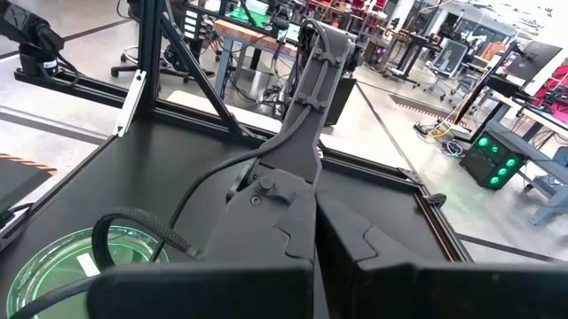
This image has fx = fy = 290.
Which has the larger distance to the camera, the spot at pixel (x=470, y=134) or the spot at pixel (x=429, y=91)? The spot at pixel (x=429, y=91)
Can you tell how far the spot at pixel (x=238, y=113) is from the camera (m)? 0.81 meters
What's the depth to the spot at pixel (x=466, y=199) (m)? 2.64 meters
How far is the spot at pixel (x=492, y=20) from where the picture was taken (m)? 4.26 meters
